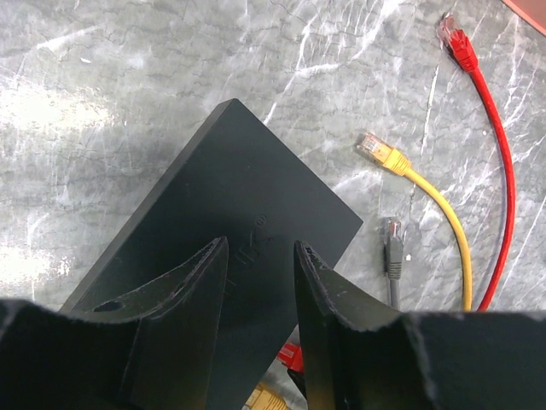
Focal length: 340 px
<question>Estimate the distance from the camera to pixel 125,153. Report lengths in centimeters. Just the number.</question>
<answer>15.2</answer>
<question>Estimate the distance from the camera to pixel 281,373. Report lengths in centimeters. Just the number.</question>
<answer>21.1</answer>
<question>Estimate the distance from the camera to pixel 369,266. Report lengths in centimeters. Just the number.</question>
<answer>23.1</answer>
<question>Estimate the distance from the camera to pixel 101,271. Report lengths in centimeters. Just the number.</question>
<answer>13.4</answer>
<question>Estimate the distance from the camera to pixel 171,121. Report lengths in centimeters. Just the number.</question>
<answer>15.8</answer>
<question>Estimate the distance from the camera to pixel 310,360. Report lengths in centimeters. Just the number.</question>
<answer>8.7</answer>
<question>Tell me the distance from the viewpoint to pixel 255,337. Report lengths in centimeters. Just the number.</question>
<answer>16.7</answer>
